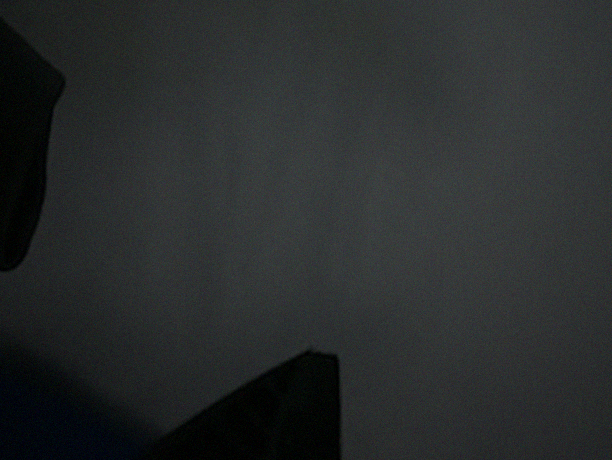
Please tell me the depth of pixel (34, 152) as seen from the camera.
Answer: 133 mm
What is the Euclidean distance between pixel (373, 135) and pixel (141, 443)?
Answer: 69 mm
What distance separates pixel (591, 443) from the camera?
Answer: 173 mm
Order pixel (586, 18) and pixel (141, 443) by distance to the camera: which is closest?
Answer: Pixel (586, 18)
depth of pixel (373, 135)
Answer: 159 mm
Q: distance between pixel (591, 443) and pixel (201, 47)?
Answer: 96 mm
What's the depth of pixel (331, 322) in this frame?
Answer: 169 mm
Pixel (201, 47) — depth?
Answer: 157 mm
